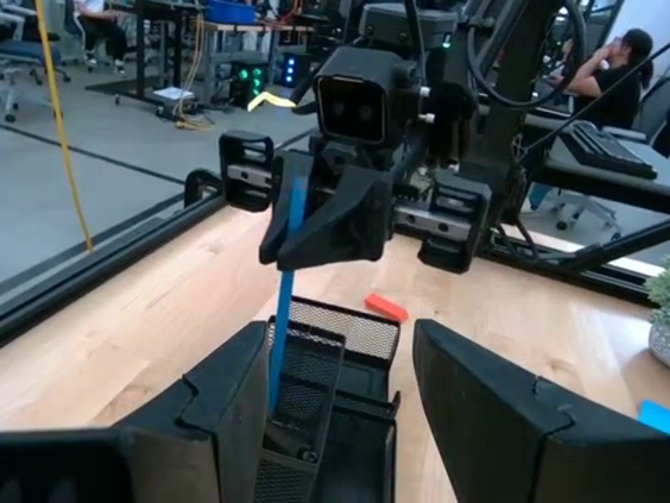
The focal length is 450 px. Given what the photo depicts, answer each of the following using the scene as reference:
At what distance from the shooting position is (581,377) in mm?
478

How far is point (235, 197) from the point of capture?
0.34 meters

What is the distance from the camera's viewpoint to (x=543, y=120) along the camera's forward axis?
1064 millimetres

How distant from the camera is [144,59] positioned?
3992 mm

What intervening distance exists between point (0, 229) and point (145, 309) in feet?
6.78

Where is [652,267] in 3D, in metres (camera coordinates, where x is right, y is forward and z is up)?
(0.498, 0.744, -0.026)

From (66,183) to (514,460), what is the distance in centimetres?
292.6

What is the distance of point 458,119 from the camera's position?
375 mm

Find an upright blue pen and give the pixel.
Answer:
[282,296]

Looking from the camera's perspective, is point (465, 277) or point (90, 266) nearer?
point (90, 266)

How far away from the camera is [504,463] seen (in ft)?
0.23

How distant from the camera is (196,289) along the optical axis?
47.6 centimetres

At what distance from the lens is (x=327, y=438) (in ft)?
1.10

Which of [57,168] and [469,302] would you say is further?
[57,168]

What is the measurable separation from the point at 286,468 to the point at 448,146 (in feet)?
0.96

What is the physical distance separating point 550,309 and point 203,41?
428.6 centimetres

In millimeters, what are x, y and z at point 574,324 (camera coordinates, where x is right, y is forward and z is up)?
(290, 569, -89)

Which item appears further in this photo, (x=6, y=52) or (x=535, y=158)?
(x=6, y=52)
